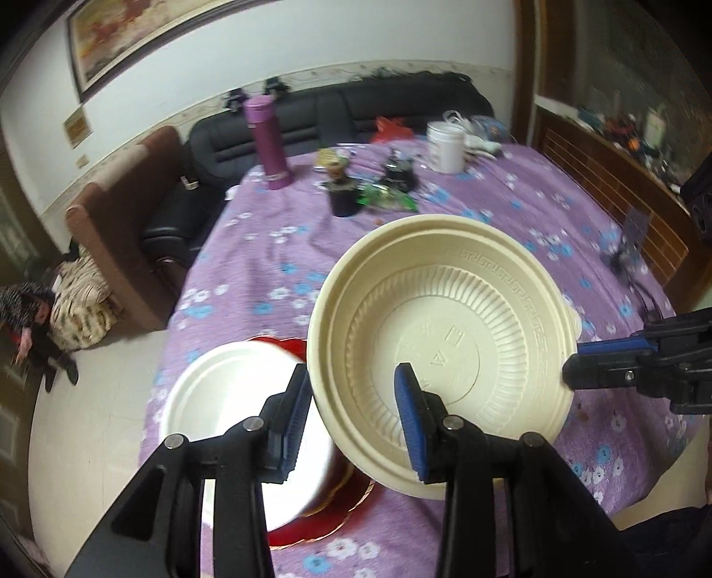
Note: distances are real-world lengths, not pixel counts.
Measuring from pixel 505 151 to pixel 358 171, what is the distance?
43.0 cm

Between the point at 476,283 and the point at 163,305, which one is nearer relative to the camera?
the point at 476,283

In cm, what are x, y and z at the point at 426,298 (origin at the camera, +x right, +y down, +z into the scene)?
(4.4, -0.1, 16.4)

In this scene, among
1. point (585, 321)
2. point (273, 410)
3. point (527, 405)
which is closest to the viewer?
point (273, 410)

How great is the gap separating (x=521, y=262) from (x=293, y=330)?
256 millimetres

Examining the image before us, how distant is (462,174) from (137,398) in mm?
1681

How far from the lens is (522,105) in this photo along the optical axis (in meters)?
1.116

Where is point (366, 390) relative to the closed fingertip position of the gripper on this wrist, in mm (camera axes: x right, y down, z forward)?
(6, 12, 4)

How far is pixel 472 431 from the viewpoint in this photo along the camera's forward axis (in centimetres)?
7.0

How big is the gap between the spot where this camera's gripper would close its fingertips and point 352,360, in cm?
0.6

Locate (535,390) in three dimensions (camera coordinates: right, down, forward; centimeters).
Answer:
(10.2, 5.2, 12.4)

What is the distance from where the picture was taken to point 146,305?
44.00 inches

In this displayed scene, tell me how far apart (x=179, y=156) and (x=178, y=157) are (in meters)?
0.013

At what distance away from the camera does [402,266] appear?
155 mm

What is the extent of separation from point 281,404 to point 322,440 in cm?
8.8

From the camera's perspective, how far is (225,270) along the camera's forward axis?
0.389 meters

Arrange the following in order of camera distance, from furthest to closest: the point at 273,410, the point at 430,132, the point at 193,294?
1. the point at 430,132
2. the point at 193,294
3. the point at 273,410

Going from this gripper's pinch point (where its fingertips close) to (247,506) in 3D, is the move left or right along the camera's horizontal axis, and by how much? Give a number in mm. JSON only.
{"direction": "left", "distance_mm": 24}

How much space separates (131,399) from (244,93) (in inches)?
72.56

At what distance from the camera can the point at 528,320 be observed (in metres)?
0.141

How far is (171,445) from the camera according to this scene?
0.061 metres

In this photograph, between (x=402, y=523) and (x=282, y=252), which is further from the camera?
(x=282, y=252)

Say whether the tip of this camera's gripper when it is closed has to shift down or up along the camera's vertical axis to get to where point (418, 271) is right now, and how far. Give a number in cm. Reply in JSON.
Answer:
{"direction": "up", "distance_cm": 5.1}

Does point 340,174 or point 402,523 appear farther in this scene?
point 340,174

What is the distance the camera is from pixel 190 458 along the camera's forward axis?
2.37 inches

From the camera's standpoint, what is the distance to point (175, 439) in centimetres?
6.4

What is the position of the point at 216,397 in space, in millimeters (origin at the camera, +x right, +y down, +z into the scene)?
(-121, 86, 206)
